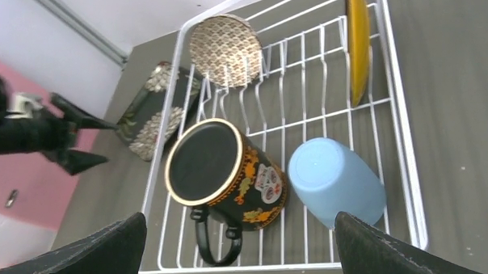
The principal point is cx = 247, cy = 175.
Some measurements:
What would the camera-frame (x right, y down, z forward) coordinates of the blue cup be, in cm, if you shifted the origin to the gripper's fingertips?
(7.4, -1.5, 11.1)

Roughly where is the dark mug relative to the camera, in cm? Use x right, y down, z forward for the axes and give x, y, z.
(-2.8, 0.1, 31.8)

